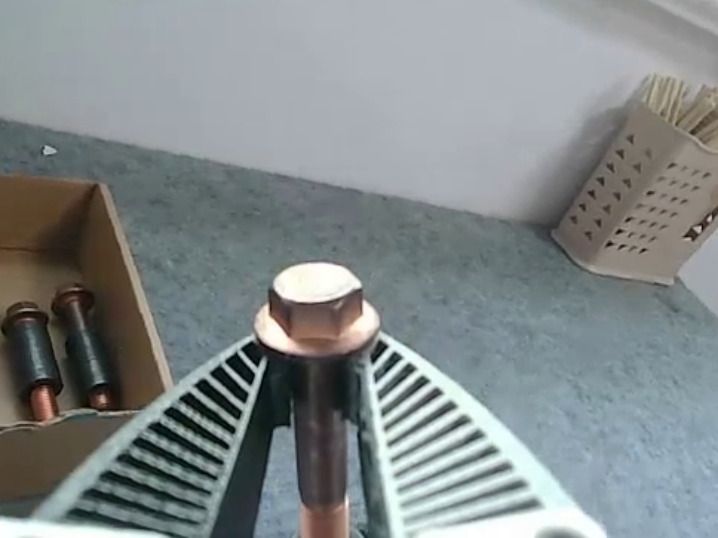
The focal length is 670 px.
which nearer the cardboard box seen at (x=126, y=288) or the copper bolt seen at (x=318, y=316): the copper bolt
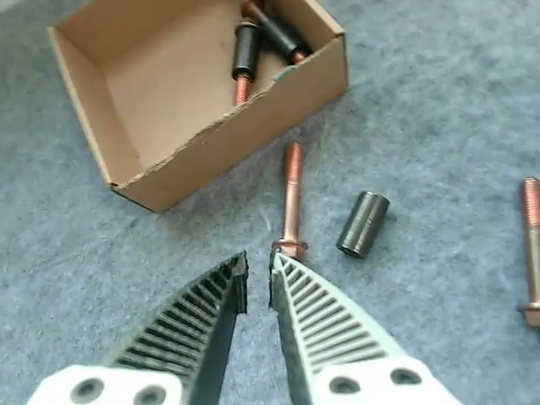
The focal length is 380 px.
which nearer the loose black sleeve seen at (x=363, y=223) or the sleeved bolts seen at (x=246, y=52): the loose black sleeve
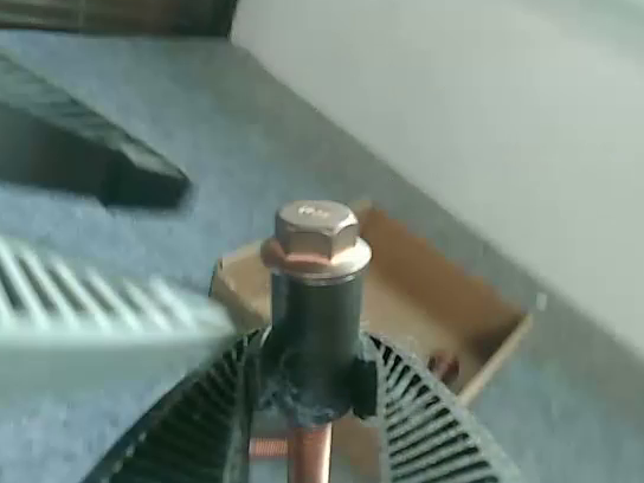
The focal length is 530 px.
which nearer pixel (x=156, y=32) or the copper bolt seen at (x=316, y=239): the copper bolt seen at (x=316, y=239)
